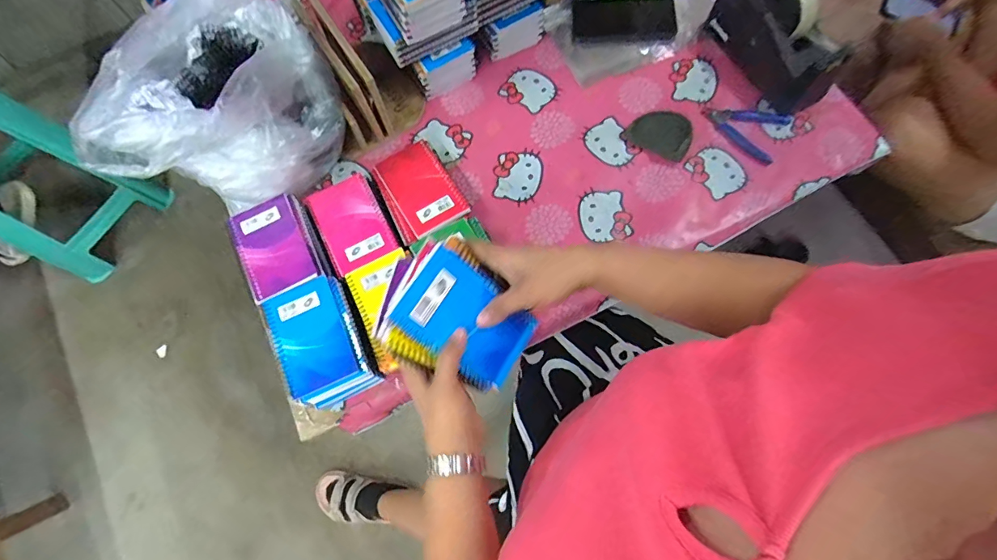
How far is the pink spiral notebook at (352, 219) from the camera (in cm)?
60.7
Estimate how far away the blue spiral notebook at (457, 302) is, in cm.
43.3
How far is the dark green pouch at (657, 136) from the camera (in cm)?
65.6
